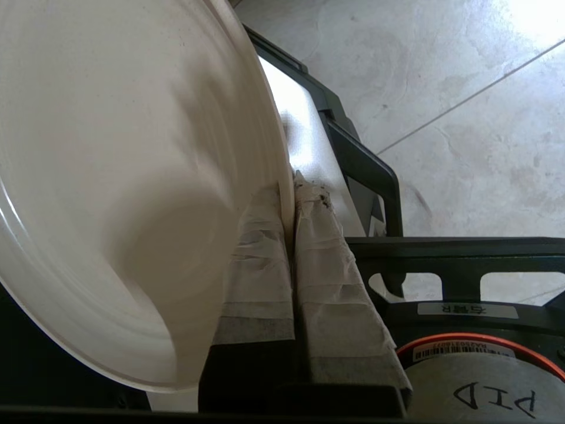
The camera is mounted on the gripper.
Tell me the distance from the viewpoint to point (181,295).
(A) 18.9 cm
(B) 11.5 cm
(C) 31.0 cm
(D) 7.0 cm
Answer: (A)
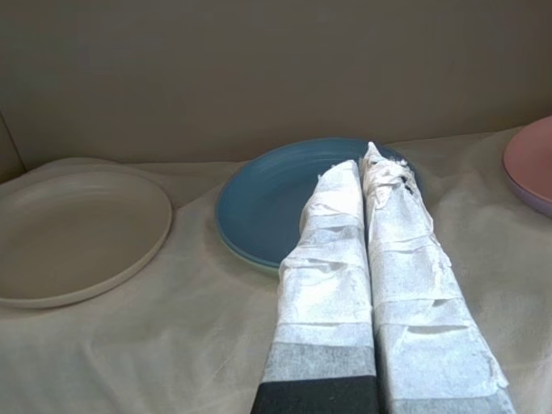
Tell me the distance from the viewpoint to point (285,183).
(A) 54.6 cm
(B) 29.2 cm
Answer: (A)
